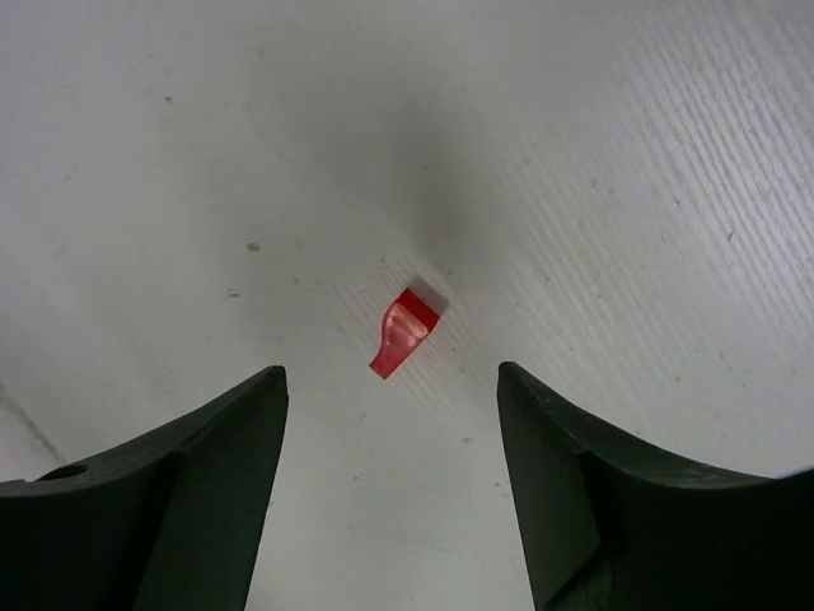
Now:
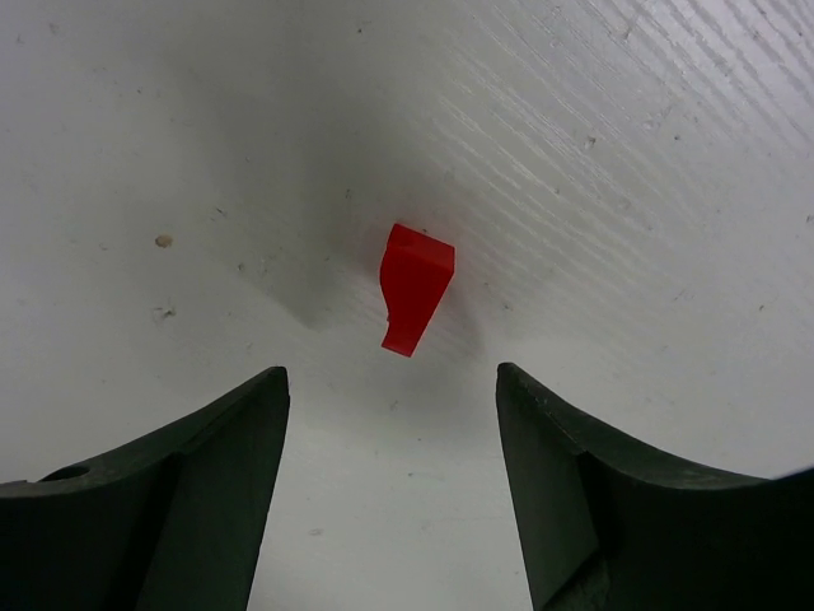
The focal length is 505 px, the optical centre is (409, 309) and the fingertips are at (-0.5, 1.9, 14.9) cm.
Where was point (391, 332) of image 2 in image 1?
[378, 358]
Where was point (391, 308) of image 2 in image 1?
[383, 342]
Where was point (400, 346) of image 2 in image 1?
[381, 370]
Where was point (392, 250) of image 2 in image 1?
[396, 305]
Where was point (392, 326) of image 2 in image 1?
[380, 354]
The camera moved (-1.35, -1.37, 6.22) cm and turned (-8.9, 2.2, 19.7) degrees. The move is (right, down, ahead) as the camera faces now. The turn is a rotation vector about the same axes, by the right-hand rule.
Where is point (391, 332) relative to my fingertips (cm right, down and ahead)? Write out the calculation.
Same point in image 1: (378, 358)
Lens distortion: small
Without the rotation = (378, 358) rotated by (8.9, -2.2, -19.7) degrees = (364, 292)
Disparity in y = 292 - 332 = -40 px
Pixels from centre = 292 - 309 = -17 px
Depth = (focal length · move down - pixels from centre · move ahead) / disparity = (505 · (-1.37) - (-17) · 6.22) / (-40) = (-691.85 - (-105.74)) / (-40) = -586.11 / (-40) = 14.7 cm
Right of the camera = (x - centre x) · depth / focal length = (391 - 409) · 14.7 / 505 = -0.5 cm
Down from the camera = (y - centre y) · depth / focal length = (332 - 309) · 14.7 / 505 = 0.7 cm
Offset = (right, down, depth) - fingertips = (-0.5, 0.7, 14.7) - (-0.5, 1.9, 14.9) = (0.0, -1.2, -0.2) cm
Would the fingertips close on that exact spot? maybe
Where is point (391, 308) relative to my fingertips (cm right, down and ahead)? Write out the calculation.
Same point in image 1: (383, 342)
Lens distortion: small
Without the rotation = (383, 342) rotated by (8.9, -2.2, -19.7) degrees = (363, 275)
Disparity in y = 275 - 308 = -33 px
Pixels from centre = 275 - 309 = -34 px
Depth = (focal length · move down - pixels from centre · move ahead) / disparity = (505 · (-1.37) - (-34) · 6.22) / (-33) = (-691.85 - (-211.48)) / (-33) = -480.37 / (-33) = 14.6 cm
Right of the camera = (x - centre x) · depth / focal length = (391 - 409) · 14.6 / 505 = -0.5 cm
Down from the camera = (y - centre y) · depth / focal length = (308 - 309) · 14.6 / 505 = 0.0 cm
Offset = (right, down, depth) - fingertips = (-0.5, 0.0, 14.6) - (-0.5, 1.9, 14.9) = (0.0, -1.9, -0.3) cm
Would the fingertips close on that exact spot? maybe
